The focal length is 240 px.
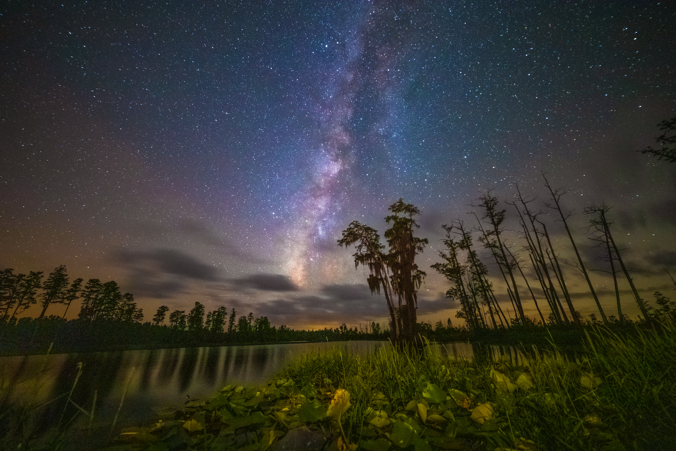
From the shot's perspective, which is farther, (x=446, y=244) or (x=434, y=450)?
(x=446, y=244)

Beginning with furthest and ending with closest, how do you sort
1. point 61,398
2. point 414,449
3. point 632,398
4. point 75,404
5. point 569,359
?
1. point 61,398
2. point 569,359
3. point 632,398
4. point 414,449
5. point 75,404

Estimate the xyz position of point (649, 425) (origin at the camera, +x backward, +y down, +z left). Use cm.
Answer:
(-204, 169, -263)

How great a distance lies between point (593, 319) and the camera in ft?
28.4

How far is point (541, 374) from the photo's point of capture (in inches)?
134

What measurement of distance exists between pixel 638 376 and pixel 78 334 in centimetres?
7096

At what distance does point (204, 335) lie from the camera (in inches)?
2854

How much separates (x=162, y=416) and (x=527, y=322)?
1257 inches

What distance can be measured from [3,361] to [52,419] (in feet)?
93.1

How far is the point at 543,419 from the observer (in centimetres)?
239

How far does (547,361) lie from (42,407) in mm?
12261

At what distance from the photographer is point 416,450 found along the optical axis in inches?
82.0

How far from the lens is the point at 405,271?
1448 centimetres

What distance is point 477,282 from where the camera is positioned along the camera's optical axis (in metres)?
33.1

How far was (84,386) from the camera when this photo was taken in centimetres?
978

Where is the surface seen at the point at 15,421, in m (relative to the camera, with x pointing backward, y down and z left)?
(-5.12, 4.16, 6.85)

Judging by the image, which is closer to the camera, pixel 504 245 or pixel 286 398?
pixel 286 398

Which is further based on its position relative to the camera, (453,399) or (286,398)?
(286,398)

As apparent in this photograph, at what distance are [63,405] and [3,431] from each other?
14.2 feet

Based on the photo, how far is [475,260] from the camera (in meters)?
30.3

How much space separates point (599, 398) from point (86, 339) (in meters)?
68.5

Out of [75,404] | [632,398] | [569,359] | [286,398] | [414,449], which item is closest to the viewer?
[75,404]

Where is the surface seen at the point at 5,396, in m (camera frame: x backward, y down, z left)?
(-2.66, 1.88, 3.66)
